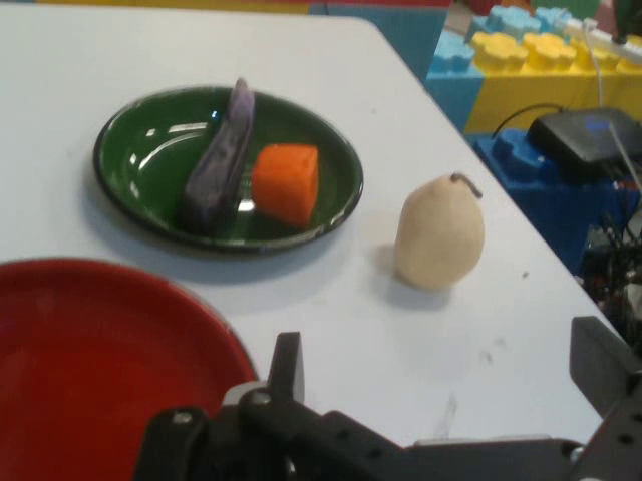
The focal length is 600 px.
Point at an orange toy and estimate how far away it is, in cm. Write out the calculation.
Pixel: (286, 167)
Edges: (284, 144), (284, 222)
Span in pixels = 222 - 144 = 78 px
True span ≈ 6.4 cm
Depth = focal length × true span / span in pixels = 600 × 6.4 / 78 = 49.2 cm
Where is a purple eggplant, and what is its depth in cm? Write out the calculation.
Pixel: (208, 197)
Edges: (206, 150), (243, 168)
Span in pixels = √((243 - 206)² + (168 - 150)²) = 41 px
True span ≈ 3.4 cm
Depth = focal length × true span / span in pixels = 600 × 3.4 / 41 = 49.8 cm
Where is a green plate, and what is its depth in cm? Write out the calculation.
Pixel: (147, 150)
Edges: (96, 146), (360, 193)
Span in pixels = √((360 - 96)² + (193 - 146)²) = 268 px
True span ≈ 22.0 cm
Depth = focal length × true span / span in pixels = 600 × 22.0 / 268 = 49.3 cm
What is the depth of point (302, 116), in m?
0.592
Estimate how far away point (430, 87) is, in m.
1.356
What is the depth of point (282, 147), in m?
0.496
